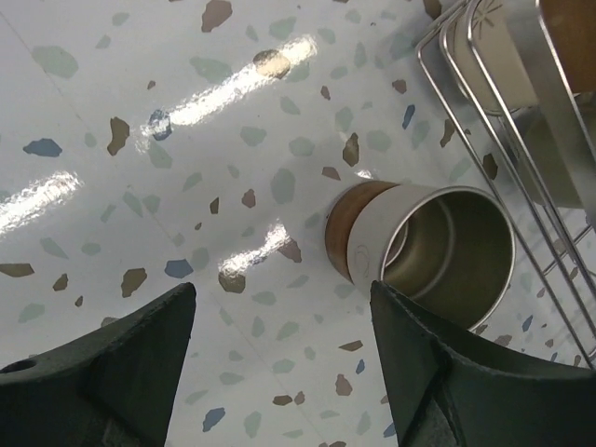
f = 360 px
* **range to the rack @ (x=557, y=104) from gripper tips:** 12.8 centimeters
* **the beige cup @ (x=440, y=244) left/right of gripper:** right
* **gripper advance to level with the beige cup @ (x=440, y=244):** 5.9 centimeters
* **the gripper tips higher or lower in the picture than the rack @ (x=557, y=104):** lower
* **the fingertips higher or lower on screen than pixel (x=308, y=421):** higher
